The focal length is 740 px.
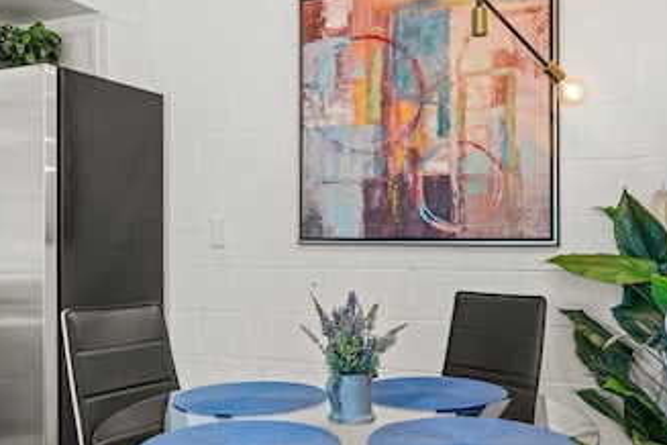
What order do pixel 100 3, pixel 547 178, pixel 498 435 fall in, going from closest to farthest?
pixel 498 435, pixel 547 178, pixel 100 3

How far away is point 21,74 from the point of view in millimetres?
3114

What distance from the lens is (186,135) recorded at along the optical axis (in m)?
3.78

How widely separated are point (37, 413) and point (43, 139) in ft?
3.67

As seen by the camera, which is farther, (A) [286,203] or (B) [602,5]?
(A) [286,203]

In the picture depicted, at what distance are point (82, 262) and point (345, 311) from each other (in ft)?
5.75

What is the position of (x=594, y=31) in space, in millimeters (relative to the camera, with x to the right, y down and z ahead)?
(1038, -753, 2979)

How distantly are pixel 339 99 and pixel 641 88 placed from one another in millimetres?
1271

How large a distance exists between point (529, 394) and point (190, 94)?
2.35 meters

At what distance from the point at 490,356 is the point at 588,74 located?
4.10 feet

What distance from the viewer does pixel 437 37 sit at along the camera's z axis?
321 centimetres

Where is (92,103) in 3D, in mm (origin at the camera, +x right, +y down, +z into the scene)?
(-1056, -520, 3293)

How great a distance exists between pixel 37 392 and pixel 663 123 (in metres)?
2.71

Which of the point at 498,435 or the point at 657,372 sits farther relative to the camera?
the point at 657,372

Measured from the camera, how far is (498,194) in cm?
307

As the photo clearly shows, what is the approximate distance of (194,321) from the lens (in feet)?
12.1

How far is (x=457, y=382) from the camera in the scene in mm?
2210

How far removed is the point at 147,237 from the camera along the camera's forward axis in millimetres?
3612

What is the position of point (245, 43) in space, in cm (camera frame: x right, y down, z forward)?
(-43, -86, 366)

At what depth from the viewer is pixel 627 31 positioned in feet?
9.60

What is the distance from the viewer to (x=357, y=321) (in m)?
1.80

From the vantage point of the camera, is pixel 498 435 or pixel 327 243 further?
pixel 327 243

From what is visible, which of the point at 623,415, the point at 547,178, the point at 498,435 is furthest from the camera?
the point at 547,178
